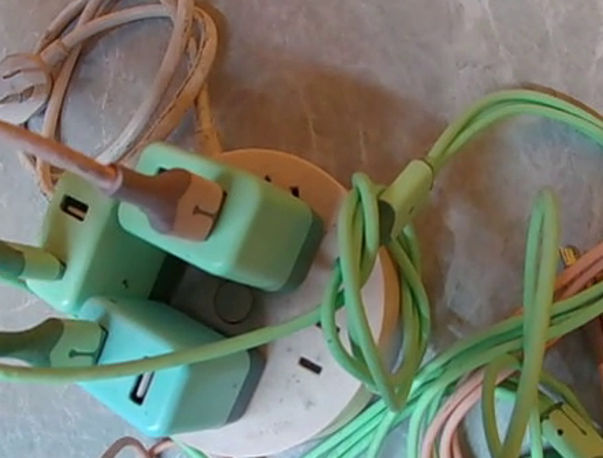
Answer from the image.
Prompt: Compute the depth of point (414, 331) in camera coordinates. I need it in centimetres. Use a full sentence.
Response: From where the picture was taken, point (414, 331) is about 17.0 centimetres away.

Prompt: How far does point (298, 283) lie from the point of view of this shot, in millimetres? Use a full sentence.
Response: The camera sees point (298, 283) at a depth of 165 millimetres.

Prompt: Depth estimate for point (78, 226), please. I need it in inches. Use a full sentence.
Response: The camera is separated from point (78, 226) by 5.9 inches.

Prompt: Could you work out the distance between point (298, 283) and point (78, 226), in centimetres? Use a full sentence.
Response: The Euclidean distance from point (298, 283) to point (78, 226) measures 6.4 centimetres.

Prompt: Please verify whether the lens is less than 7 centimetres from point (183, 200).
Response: nope

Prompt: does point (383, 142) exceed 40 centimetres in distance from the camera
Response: nope

